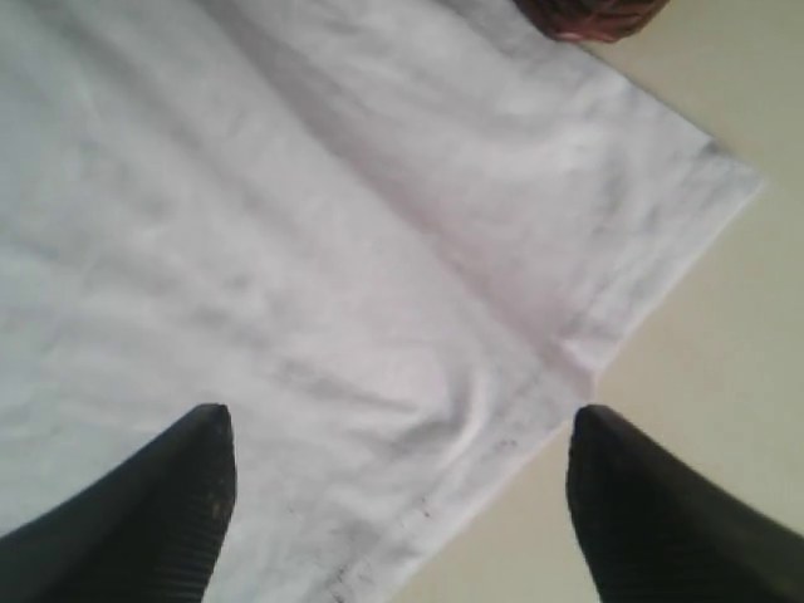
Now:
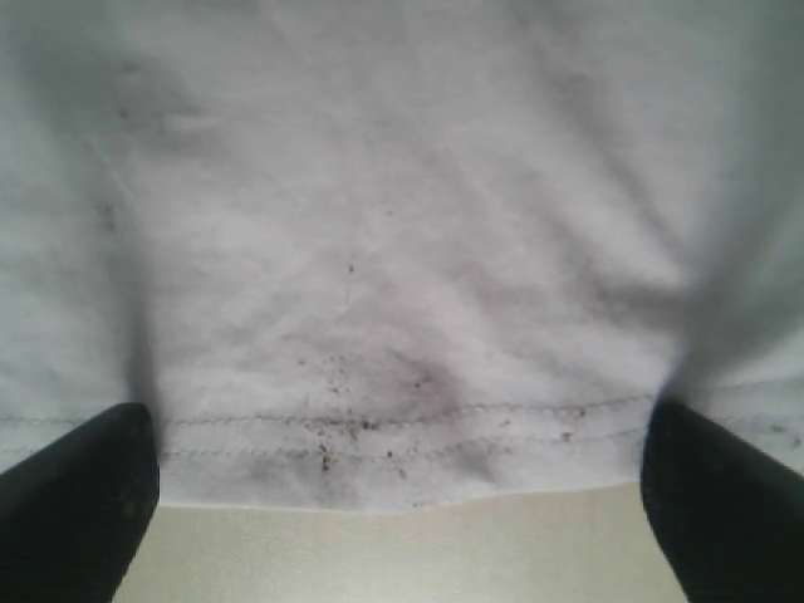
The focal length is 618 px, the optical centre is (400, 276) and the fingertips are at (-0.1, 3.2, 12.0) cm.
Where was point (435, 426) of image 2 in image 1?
[372, 550]
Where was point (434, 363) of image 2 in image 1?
[351, 522]
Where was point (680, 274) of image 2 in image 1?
[415, 415]
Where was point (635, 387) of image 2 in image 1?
[435, 472]
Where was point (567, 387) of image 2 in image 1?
[410, 492]
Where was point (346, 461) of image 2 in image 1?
[351, 593]
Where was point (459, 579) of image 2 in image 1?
out of view
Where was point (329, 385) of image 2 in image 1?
[317, 565]
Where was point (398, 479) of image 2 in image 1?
[372, 586]
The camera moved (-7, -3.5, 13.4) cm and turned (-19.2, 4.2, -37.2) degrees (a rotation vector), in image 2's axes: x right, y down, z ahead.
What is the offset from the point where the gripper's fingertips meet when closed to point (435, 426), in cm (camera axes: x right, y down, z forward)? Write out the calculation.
In image 1: (372, 550)
Lens distortion: small
Corrected for the turn = (372, 550) rotated by (19.2, -4.2, 37.2) degrees = (245, 262)
Disparity in x = 245 - 435 = -190 px
Pixels from centre = 245 - 400 = -155 px
Depth = (focal length * move right - pixels from centre * move ahead) / disparity = (618 * (-7) - (-155) * 13.4) / (-190) = (-4326 - (-2077)) / (-190) = -2249 / (-190) = 11.8 cm
Right of the camera = (x - centre x) * depth / focal length = (435 - 400) * 11.8 / 618 = 0.7 cm
Down from the camera = (y - centre y) * depth / focal length = (426 - 276) * 11.8 / 618 = 2.9 cm
Offset = (right, down, depth) - fingertips = (0.7, 2.9, 11.8) - (-0.1, 3.2, 12.0) = (0.8, -0.3, -0.2) cm
Would the fingertips close on that exact spot? yes
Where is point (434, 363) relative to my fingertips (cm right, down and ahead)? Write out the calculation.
In image 1: (351, 522)
Lens distortion: small
Corrected for the turn = (351, 522) rotated by (19.2, -4.2, 37.2) degrees = (242, 230)
Disparity in x = 242 - 434 = -192 px
Pixels from centre = 242 - 400 = -158 px
Depth = (focal length * move right - pixels from centre * move ahead) / disparity = (618 * (-7) - (-158) * 13.4) / (-192) = (-4326 - (-2117.2)) / (-192) = -2208.8 / (-192) = 11.5 cm
Right of the camera = (x - centre x) * depth / focal length = (434 - 400) * 11.5 / 618 = 0.6 cm
Down from the camera = (y - centre y) * depth / focal length = (363 - 276) * 11.5 / 618 = 1.6 cm
Offset = (right, down, depth) - fingertips = (0.6, 1.6, 11.5) - (-0.1, 3.2, 12.0) = (0.7, -1.6, -0.5) cm
Would the fingertips close on that exact spot? maybe
